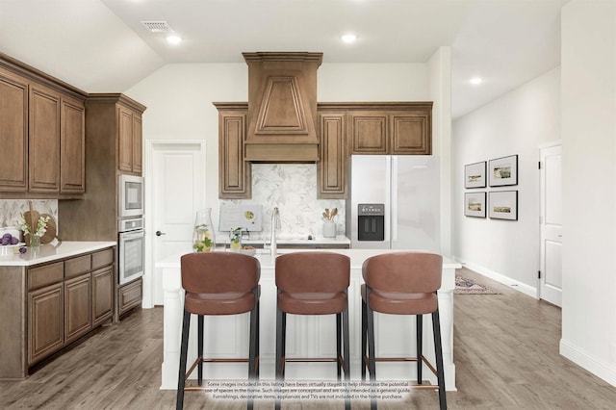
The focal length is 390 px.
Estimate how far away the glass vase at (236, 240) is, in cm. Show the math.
Opposite edges: (236, 227), (235, 251)
True span ≈ 16.9 cm
Apparent span = √((236 - 235)² + (251 - 227)²) = 24 px
Depth = focal length · true span / apparent span = 390 · 16.9 / 24 = 274.6 cm
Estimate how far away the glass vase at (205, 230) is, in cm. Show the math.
Opposite edges: (204, 208), (204, 252)
True span ≈ 29.5 cm
Apparent span = 252 - 208 = 44 px
Depth = focal length · true span / apparent span = 390 · 29.5 / 44 = 261.5 cm
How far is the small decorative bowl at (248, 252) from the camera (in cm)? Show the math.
Opposite edges: (237, 252), (256, 253)
True span ≈ 13.1 cm
Apparent span = √((256 - 237)² + (253 - 252)²) = 19 px
Depth = focal length · true span / apparent span = 390 · 13.1 / 19 = 268.9 cm
